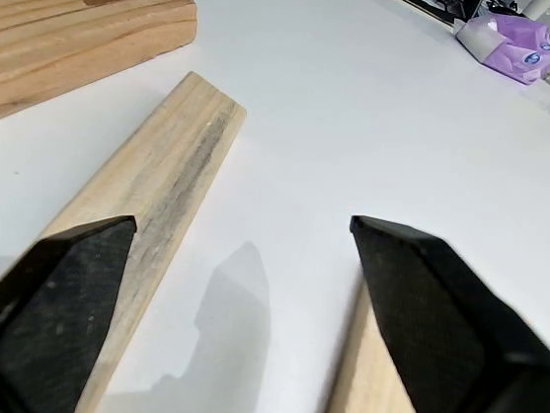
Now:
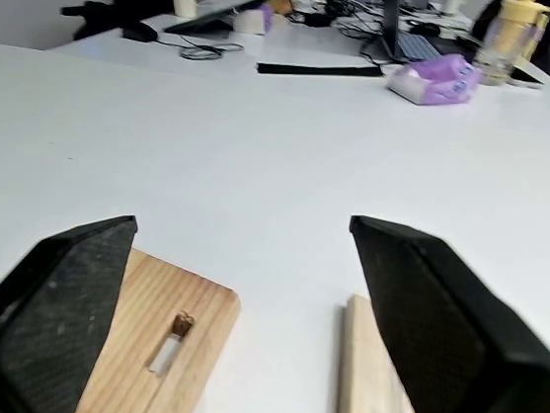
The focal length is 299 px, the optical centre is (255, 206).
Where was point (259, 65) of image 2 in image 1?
out of view
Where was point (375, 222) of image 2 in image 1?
on the gripper
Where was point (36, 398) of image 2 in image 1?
on the gripper
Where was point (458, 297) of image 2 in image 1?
on the gripper
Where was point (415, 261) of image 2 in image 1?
on the gripper
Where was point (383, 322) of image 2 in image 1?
on the gripper
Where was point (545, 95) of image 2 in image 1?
out of view
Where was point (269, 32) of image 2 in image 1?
out of view
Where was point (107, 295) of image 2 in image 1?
on the gripper
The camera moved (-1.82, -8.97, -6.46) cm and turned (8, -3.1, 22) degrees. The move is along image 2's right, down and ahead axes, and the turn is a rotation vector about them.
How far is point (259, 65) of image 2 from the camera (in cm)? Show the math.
Same point in image 1: out of view, so can't triangulate
Depth by eye ≈ 66.4 cm
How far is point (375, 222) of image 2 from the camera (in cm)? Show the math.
Same point in image 1: it moves with the camera, so can't triangulate
Depth by eye ≈ 9.2 cm
